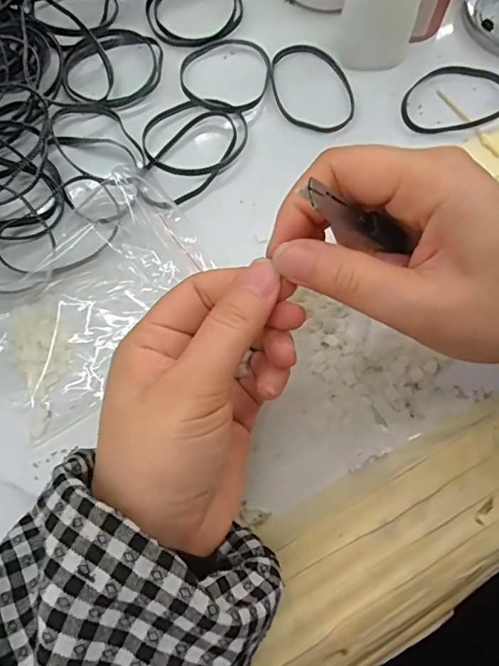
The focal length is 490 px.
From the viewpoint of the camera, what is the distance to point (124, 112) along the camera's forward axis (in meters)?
0.306

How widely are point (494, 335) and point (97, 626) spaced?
15.9 cm

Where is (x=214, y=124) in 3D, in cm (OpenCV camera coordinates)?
(-2.2, -13.1, 31.0)

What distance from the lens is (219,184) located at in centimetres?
29.5

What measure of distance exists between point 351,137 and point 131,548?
0.855ft

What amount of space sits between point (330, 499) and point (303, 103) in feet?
0.767

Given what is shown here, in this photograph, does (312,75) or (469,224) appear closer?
(469,224)

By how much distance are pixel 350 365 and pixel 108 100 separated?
220 millimetres

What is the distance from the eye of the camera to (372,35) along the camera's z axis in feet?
0.978

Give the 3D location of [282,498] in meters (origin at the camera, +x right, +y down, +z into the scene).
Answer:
(0.016, 0.080, 0.237)

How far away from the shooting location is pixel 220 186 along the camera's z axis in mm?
294

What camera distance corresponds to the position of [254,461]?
0.244 m

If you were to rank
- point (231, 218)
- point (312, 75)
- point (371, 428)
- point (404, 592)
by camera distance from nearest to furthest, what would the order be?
point (404, 592) → point (371, 428) → point (231, 218) → point (312, 75)

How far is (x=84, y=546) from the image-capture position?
0.495 feet

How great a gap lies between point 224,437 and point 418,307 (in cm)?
8.3

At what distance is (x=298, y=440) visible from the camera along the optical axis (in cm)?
24.6

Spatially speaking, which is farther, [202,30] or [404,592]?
[202,30]

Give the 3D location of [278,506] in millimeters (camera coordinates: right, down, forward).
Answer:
(14, 83, 236)

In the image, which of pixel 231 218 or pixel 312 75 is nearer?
pixel 231 218

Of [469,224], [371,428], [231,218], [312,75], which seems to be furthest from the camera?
[312,75]

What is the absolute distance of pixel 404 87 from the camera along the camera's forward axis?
12.25 inches

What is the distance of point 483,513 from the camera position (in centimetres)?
23.3

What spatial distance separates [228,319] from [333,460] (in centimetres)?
10.5
